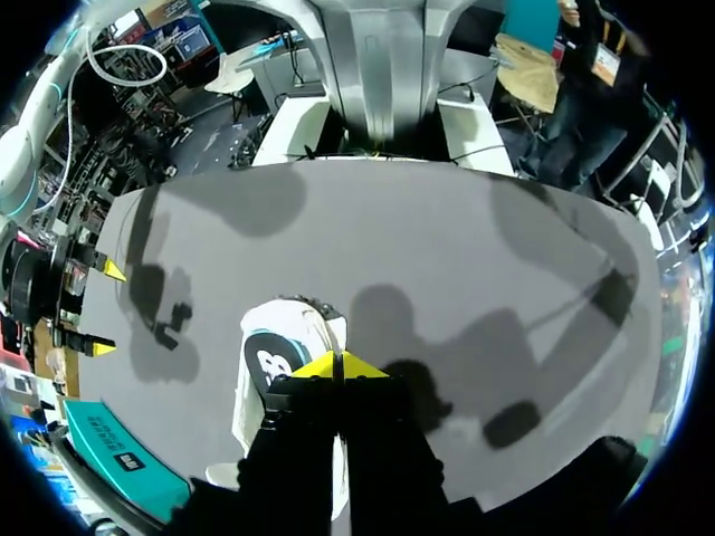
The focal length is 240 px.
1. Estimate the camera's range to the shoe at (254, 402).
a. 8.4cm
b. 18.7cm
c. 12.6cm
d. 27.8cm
b
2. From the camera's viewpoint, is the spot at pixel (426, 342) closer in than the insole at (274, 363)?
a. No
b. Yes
a
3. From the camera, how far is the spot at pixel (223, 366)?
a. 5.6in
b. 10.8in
b
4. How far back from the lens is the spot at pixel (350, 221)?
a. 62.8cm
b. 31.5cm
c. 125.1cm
b
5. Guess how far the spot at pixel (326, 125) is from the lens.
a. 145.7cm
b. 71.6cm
b
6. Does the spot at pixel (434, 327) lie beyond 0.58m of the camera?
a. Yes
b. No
b
